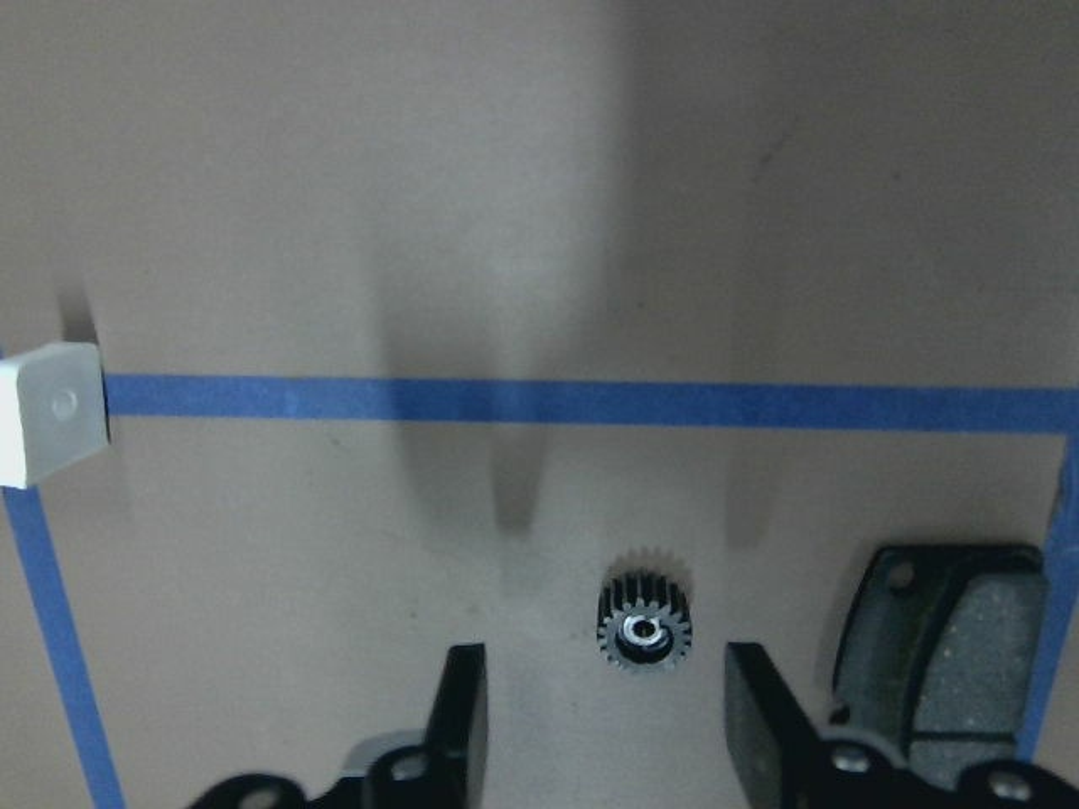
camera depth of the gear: 182 millimeters
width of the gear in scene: 21 millimeters
